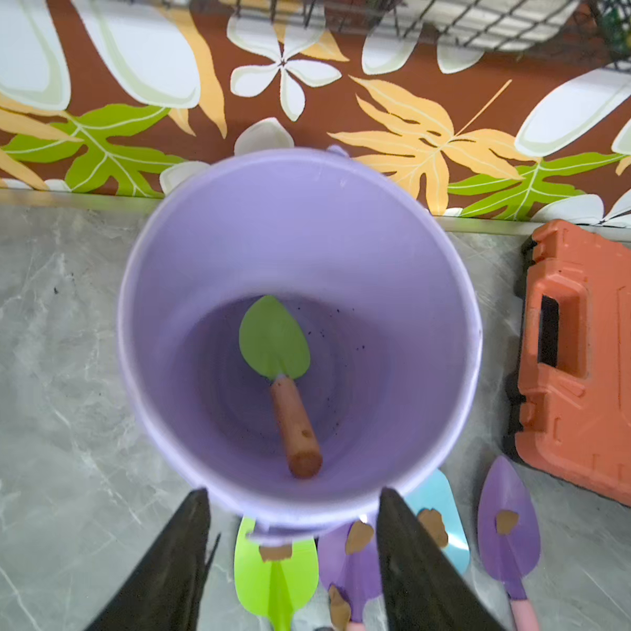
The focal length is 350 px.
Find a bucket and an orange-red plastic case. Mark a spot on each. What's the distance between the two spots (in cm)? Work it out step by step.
Bucket: at (281, 218), depth ≈ 26.5 cm
Orange-red plastic case: at (620, 377), depth ≈ 35.4 cm
Gap in the image plane ≈ 36.0 cm
Depth gap = 35.4 − 26.5 = 8.9 cm
Straight-line distance = √(gap in the image plane² + depth gap²) = √(36.0² + 8.9²) = 37.1 cm
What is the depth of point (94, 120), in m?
0.342
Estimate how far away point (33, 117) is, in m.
0.337
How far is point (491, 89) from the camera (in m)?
0.323
